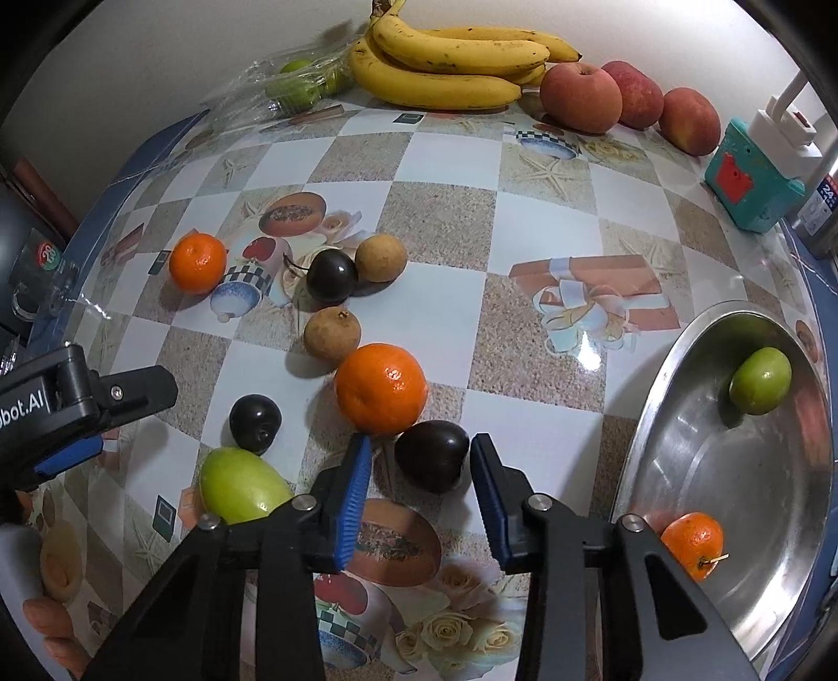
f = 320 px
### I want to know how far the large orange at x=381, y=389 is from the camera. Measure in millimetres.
114 mm

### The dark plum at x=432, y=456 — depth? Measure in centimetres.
11.4 cm

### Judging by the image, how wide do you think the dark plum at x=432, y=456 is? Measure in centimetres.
2.7 cm

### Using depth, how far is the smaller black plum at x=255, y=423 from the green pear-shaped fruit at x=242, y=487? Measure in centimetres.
3.2 cm

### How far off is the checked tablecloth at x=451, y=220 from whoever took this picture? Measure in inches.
6.8 in

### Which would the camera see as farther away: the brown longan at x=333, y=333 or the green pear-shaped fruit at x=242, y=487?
the brown longan

